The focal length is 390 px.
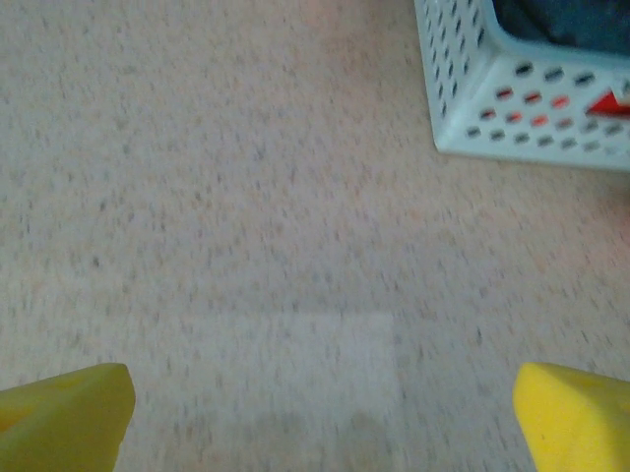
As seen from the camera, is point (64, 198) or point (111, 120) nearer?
point (64, 198)

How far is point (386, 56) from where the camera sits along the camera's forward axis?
0.269 m

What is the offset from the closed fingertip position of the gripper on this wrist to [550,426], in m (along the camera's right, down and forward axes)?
(0.047, 0.004, -0.014)

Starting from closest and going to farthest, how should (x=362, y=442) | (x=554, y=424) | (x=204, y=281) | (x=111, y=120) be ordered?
(x=554, y=424), (x=362, y=442), (x=204, y=281), (x=111, y=120)

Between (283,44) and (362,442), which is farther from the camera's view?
(283,44)

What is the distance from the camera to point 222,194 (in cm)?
20.8

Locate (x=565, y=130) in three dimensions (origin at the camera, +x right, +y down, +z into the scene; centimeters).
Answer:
(13.5, -5.9, 20.6)

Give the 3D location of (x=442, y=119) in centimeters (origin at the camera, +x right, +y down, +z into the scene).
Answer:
(7.3, -7.0, 22.4)

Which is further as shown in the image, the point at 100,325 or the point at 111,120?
the point at 111,120

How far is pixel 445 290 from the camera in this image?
0.198m

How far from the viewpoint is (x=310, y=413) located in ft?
0.547

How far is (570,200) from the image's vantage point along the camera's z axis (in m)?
0.233

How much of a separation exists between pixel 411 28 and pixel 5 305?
305 millimetres

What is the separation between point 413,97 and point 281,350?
18.4 cm

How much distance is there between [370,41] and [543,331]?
0.717 feet

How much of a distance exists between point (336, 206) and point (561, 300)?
0.130 meters

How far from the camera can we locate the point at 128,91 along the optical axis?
231 millimetres

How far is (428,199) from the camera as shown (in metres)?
0.221

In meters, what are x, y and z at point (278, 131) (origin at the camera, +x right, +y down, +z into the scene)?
(-0.023, -0.065, 0.231)

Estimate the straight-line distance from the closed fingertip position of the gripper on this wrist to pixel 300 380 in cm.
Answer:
8.4

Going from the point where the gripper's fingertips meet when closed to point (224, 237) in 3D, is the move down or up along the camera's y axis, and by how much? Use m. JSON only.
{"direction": "up", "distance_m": 0.036}

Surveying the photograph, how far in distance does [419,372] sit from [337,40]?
0.225 m

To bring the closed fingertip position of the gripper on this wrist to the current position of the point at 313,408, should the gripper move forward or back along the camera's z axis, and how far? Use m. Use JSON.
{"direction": "forward", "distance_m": 0.075}

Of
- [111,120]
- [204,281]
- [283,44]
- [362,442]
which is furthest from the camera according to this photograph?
[283,44]

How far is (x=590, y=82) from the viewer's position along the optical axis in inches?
6.81

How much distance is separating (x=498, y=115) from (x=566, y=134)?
0.043 meters

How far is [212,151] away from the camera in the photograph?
0.219 meters
